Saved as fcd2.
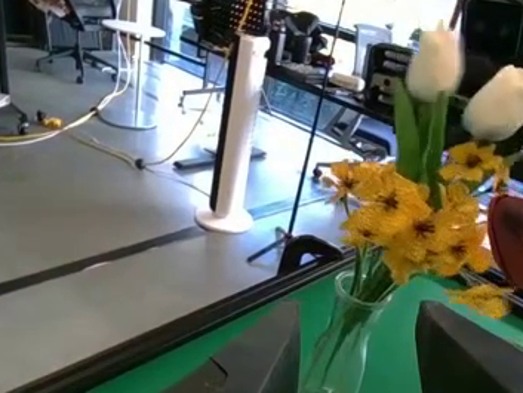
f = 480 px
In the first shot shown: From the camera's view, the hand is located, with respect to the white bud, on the left.
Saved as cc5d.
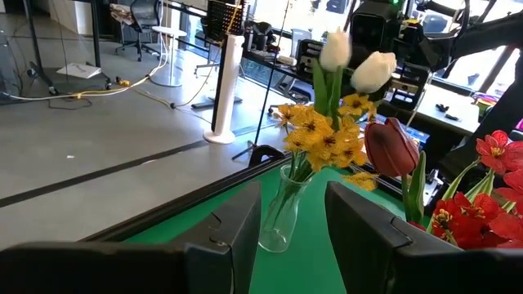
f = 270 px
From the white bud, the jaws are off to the left as seen in the photo.
